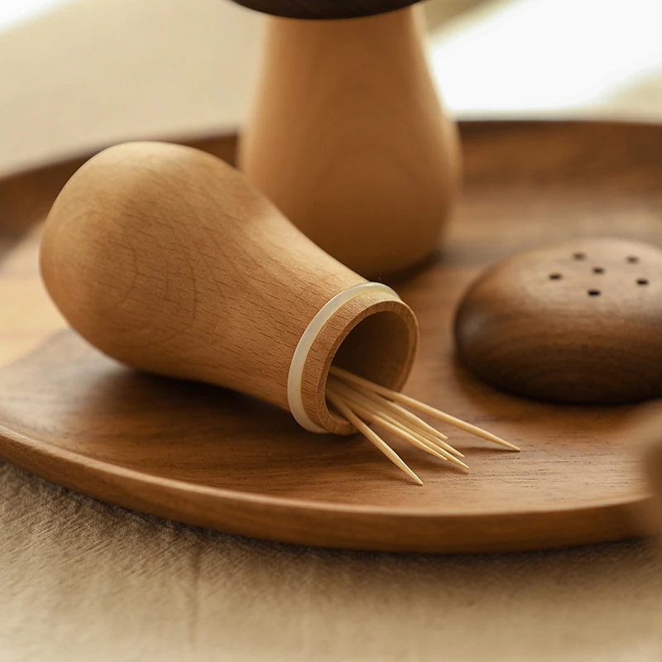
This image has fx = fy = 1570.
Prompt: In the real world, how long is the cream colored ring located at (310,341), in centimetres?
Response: 2.7

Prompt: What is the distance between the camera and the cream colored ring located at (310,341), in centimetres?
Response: 28.7

